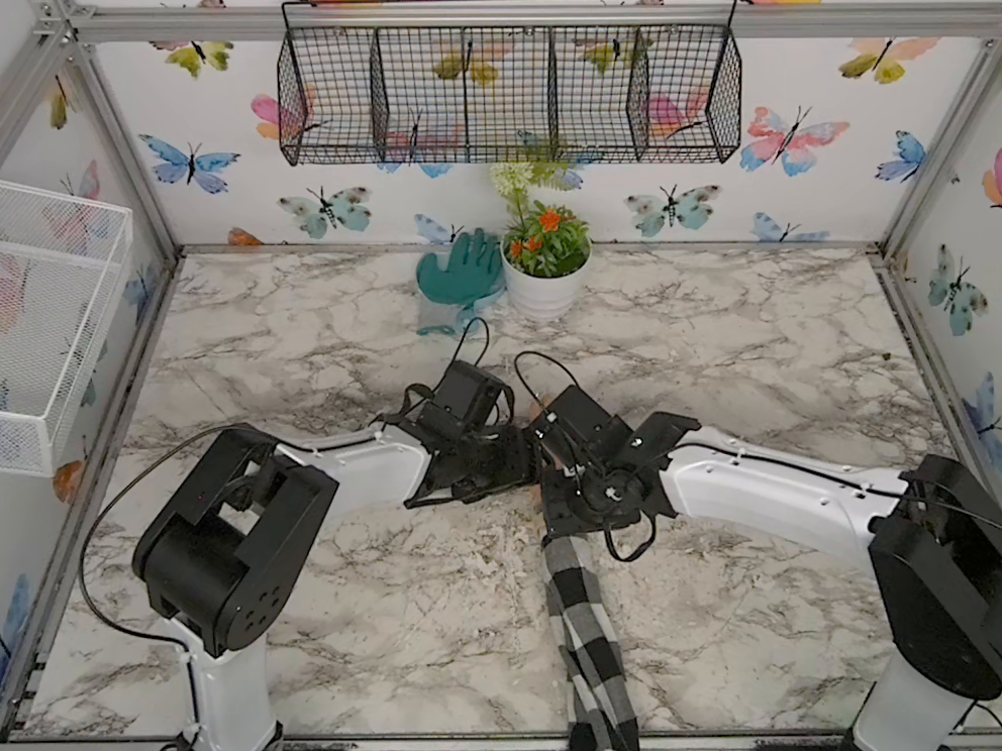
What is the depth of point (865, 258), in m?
1.233
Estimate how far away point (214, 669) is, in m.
0.544
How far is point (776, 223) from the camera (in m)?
1.257
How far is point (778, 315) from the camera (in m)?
1.154
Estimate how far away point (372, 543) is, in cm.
92.3
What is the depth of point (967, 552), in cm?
50.9
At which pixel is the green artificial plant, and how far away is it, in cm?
(544, 239), 100.1 cm
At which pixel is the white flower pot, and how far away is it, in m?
(535, 296), 1.090 m
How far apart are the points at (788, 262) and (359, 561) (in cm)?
80.2
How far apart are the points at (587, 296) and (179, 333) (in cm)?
61.7
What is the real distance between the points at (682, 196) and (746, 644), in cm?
66.4
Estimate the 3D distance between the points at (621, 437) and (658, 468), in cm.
9.2
